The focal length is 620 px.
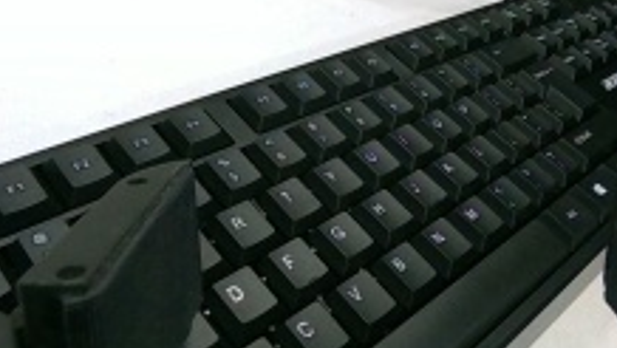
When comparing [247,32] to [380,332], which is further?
[247,32]

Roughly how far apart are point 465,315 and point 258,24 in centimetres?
17.8

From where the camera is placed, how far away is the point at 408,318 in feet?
0.575

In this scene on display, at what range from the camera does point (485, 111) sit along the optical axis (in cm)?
25.1

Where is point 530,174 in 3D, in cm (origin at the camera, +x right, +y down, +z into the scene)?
(8.5, 0.0, 22.9)

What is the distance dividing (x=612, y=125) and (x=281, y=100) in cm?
15.5

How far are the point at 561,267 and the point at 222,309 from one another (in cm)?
11.8

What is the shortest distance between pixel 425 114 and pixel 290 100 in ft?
0.185

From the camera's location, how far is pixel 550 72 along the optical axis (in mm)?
286

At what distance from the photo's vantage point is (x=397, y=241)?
0.197m

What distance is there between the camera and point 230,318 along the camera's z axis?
6.37 inches

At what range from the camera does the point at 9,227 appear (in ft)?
0.551

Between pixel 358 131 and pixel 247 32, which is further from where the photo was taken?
pixel 247 32

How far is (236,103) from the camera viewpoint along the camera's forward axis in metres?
0.220

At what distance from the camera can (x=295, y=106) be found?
0.227 m

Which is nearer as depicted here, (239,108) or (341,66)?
(239,108)

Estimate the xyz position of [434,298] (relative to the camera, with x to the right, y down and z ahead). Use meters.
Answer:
(0.038, 0.037, 0.182)
